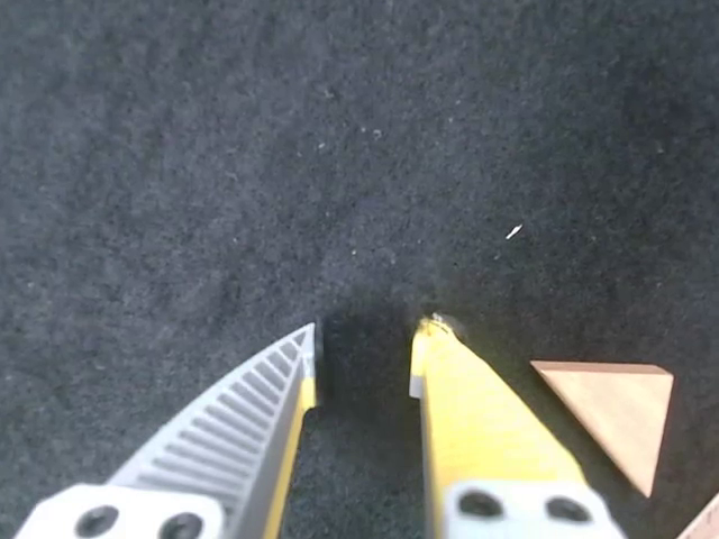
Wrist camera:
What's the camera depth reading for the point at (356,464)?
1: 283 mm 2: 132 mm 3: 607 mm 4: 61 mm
2
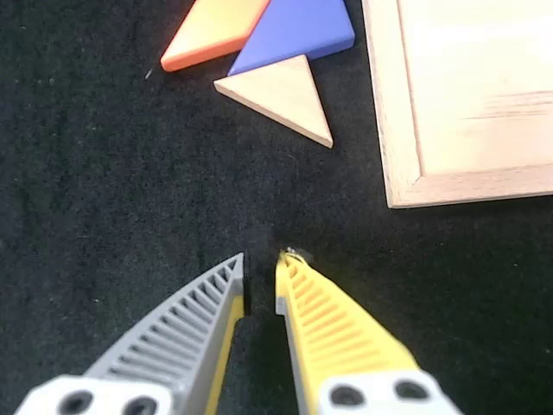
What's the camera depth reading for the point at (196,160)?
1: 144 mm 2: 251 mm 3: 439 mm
1
